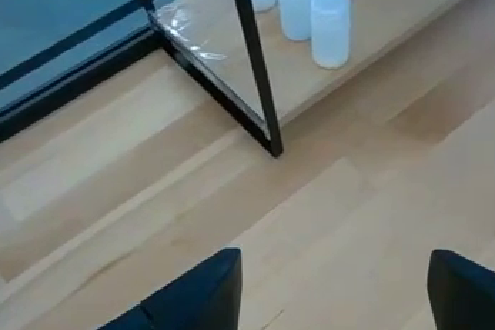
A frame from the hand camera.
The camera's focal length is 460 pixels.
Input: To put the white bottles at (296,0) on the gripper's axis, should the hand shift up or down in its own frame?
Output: Up.
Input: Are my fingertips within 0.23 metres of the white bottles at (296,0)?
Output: No.
